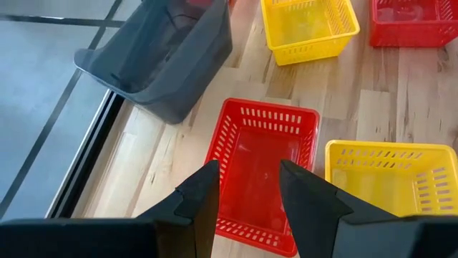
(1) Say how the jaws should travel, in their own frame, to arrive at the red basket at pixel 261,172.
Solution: 29 millimeters to the right; 97 millimeters down; 167 millimeters forward
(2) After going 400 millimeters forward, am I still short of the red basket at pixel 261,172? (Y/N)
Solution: N
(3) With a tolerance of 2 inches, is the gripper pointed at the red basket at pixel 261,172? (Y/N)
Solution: N
